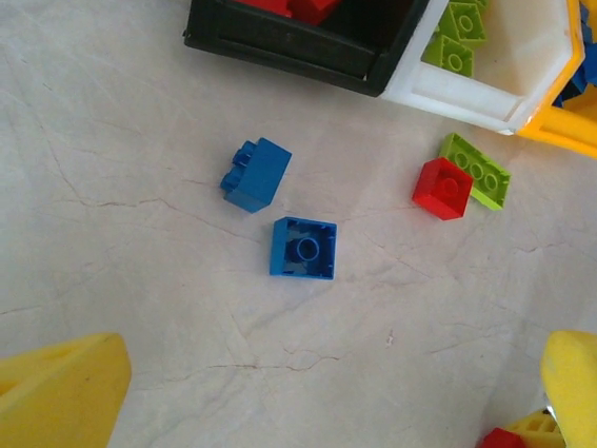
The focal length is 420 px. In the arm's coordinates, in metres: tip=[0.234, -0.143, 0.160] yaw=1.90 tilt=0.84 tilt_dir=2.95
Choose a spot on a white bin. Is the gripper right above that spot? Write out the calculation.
White bin: at (522, 17)
Spot straight below the gripper: (199, 324)
Gap right in the picture ≈ 0.206 m
Gap up in the picture ≈ 0.217 m
Picture right, in the arm's axes = (cos(yaw), sin(yaw)) = (cos(1.90), sin(1.90)) = (-0.323, 0.946)
Picture up, in the arm's axes = (-sin(yaw), cos(yaw)) = (-0.946, -0.323)
Move = gap right × picture right + gap up × picture up = 0.206 × (-0.323, 0.946) + 0.217 × (-0.946, -0.323) = (-0.272, 0.125) m
New position = tip + move = (0.234, -0.143) + (-0.272, 0.125) = (-0.038, -0.018) m
Length of the move = √((-0.272)² + 0.125²) = 0.299 m
Lined up (within 0.02 m)? 0.299 ≥ 0.02, so no
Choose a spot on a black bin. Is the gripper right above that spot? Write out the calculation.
Black bin: at (283, 46)
Spot straight below the gripper: (199, 324)
Gap right in the picture ≈ 0.026 m
Gap up in the picture ≈ 0.147 m
Picture right, in the arm's axes = (cos(yaw), sin(yaw)) = (cos(1.90), sin(1.90)) = (-0.323, 0.946)
Picture up, in the arm's axes = (-sin(yaw), cos(yaw)) = (-0.946, -0.323)
Move = gap right × picture right + gap up × picture up = 0.026 × (-0.323, 0.946) + 0.147 × (-0.946, -0.323) = (-0.147, -0.023) m
New position = tip + move = (0.234, -0.143) + (-0.147, -0.023) = (0.087, -0.166) m
Length of the move = √((-0.147)² + (-0.023)²) = 0.149 m
Lined up (within 0.02 m)? 0.149 ≥ 0.02, so no
